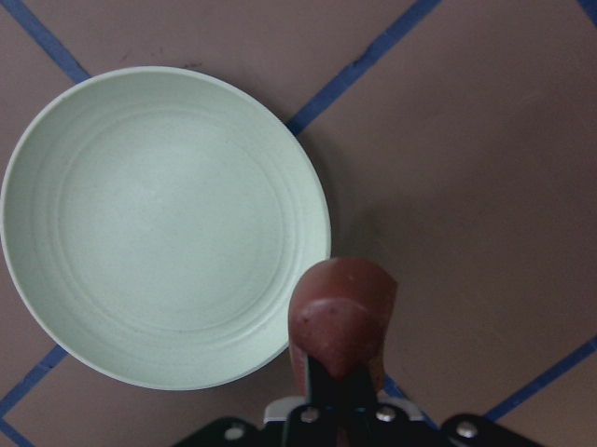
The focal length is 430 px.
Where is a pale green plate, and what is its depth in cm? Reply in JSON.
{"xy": [166, 223], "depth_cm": 27.0}
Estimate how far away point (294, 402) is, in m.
0.129
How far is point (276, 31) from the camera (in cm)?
24.1
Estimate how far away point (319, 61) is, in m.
0.244
